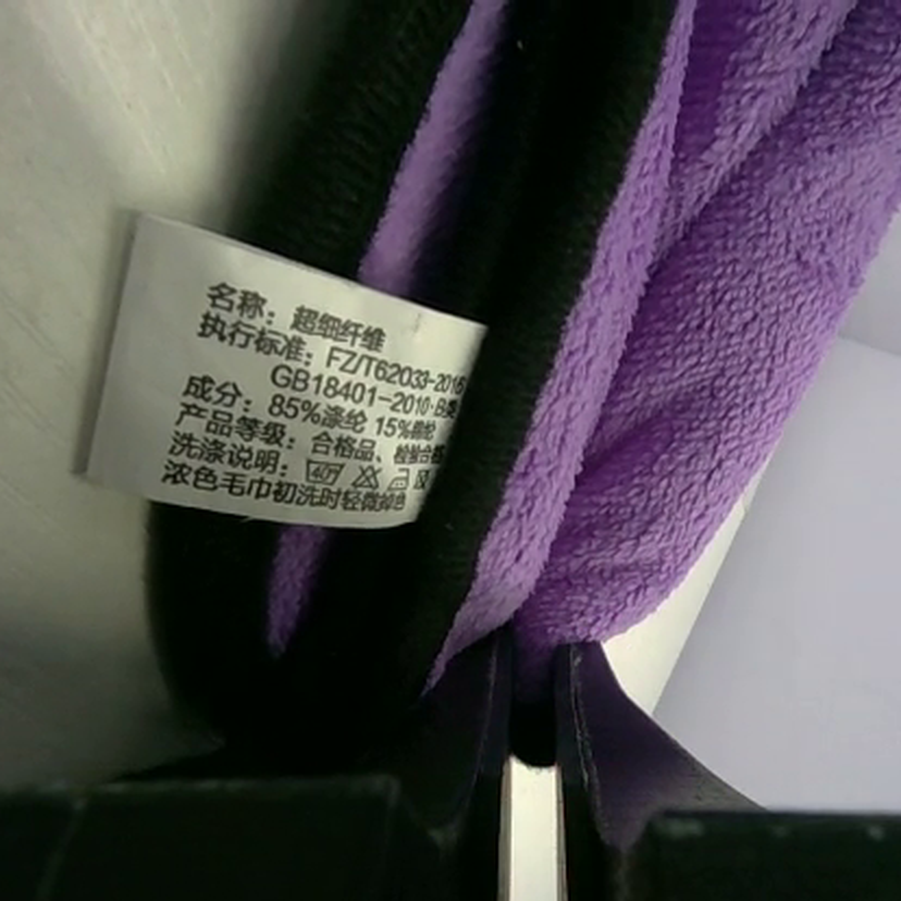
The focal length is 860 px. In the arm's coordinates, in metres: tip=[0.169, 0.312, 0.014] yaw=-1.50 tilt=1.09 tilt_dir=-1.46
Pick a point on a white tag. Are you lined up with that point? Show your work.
White tag: pixel (284, 392)
Going straight down, the gripper lands at: (477, 615)
Offset right in the picture ~ -0.038 m
Offset up in the picture ~ 0.080 m
Picture right, in the arm's axes = (cos(yaw), sin(yaw)) = (cos(-1.50), sin(-1.50)) = (0.071, -0.997)
Picture up, in the arm's axes = (-sin(yaw), cos(yaw)) = (0.997, 0.071)
Move = offset right * picture right + offset up * picture up = -0.038 * (0.071, -0.997) + 0.080 * (0.997, 0.071) = (0.077, 0.044) m
Target = tip + move = (0.169, 0.312) + (0.077, 0.044) = (0.246, 0.356) m
Distance to move = sqrt(0.077**2 + 0.044**2) = 0.089 m
Lined up (within 0.02 m)? 0.089 >= 0.02, so no
